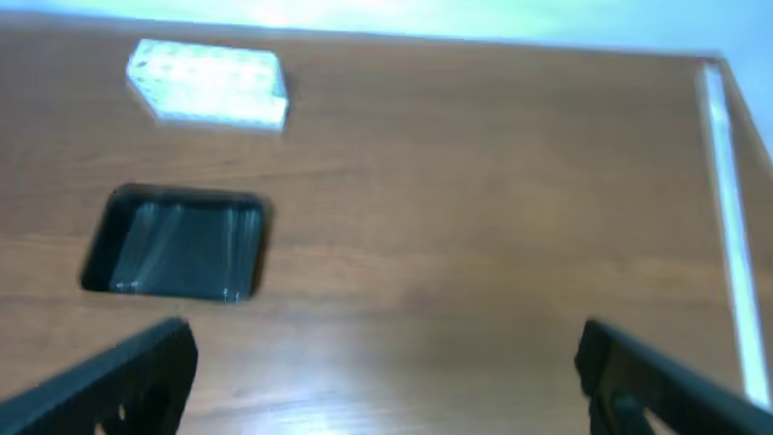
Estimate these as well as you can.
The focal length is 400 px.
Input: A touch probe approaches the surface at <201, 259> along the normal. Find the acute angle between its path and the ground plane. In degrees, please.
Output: 89
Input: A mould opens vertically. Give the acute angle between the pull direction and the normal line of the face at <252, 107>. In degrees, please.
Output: 83
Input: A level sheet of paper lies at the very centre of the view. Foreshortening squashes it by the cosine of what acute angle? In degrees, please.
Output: 25
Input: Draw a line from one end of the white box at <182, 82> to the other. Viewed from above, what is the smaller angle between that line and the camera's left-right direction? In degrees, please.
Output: 3
